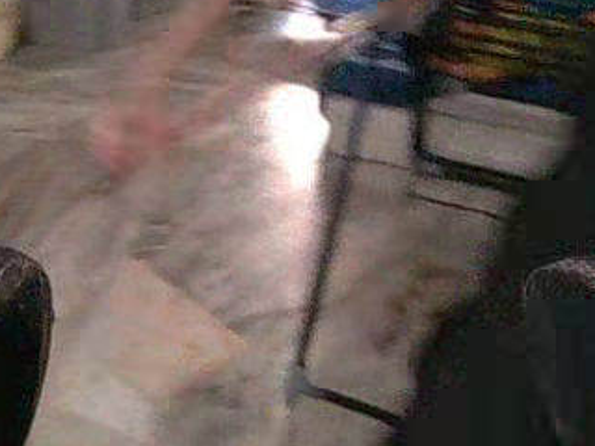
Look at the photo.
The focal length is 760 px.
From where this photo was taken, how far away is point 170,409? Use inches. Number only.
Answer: 40.6
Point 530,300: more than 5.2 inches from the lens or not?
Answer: no
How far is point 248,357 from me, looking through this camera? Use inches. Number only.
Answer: 44.4
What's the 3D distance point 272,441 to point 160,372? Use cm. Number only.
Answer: 20.2
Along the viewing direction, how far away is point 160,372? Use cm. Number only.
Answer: 108.7
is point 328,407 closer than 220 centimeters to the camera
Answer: yes
